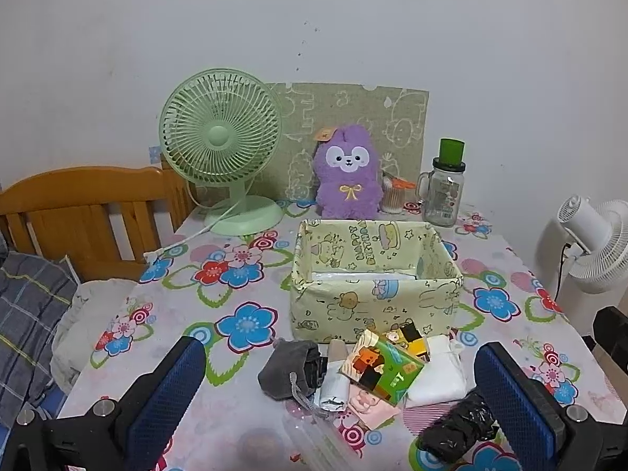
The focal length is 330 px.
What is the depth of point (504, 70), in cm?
64.4
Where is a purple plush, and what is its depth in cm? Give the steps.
Position in the image: (347, 159)
Opposite edges: (317, 176), (378, 170)
Span in pixels = √((378 − 317)² + (176 − 170)²) = 61 px
Real span ≈ 13.1 cm
Distance = focal length × real span / span in pixels = 330 × 13.1 / 61 = 70.9 cm
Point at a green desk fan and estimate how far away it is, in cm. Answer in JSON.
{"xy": [222, 119], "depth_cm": 47.9}
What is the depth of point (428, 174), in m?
0.688
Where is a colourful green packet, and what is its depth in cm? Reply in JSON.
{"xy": [376, 364], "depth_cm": 31.0}
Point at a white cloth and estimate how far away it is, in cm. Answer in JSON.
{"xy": [96, 302], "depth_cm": 54.3}
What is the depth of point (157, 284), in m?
0.478
